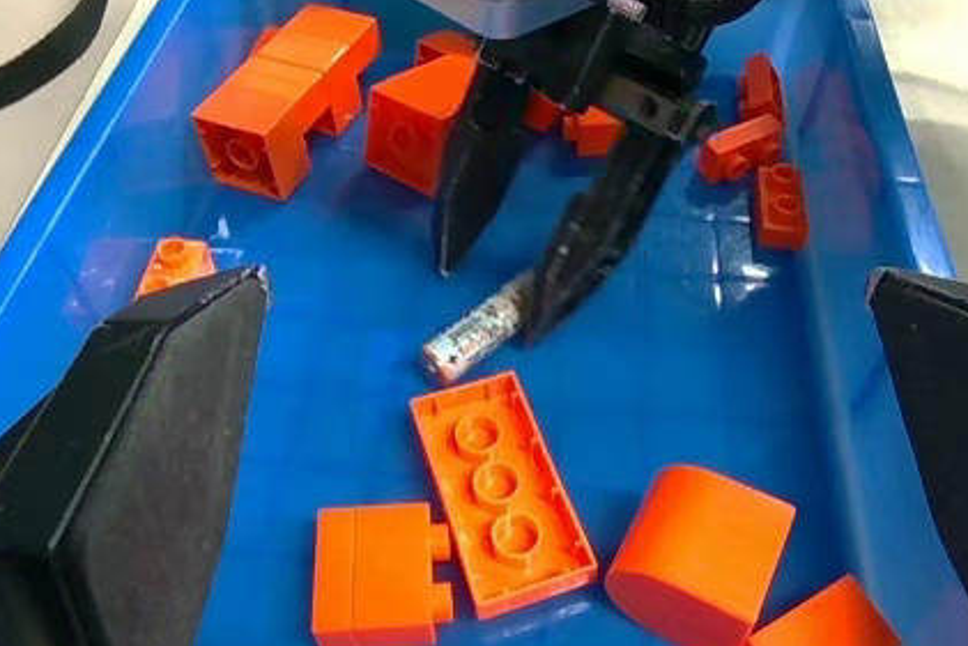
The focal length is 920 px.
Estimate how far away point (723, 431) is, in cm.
23.9
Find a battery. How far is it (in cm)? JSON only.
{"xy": [484, 329], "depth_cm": 25.3}
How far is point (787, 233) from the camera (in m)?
0.278
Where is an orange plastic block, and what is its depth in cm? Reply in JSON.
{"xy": [525, 550], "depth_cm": 21.0}
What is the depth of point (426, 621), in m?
0.196
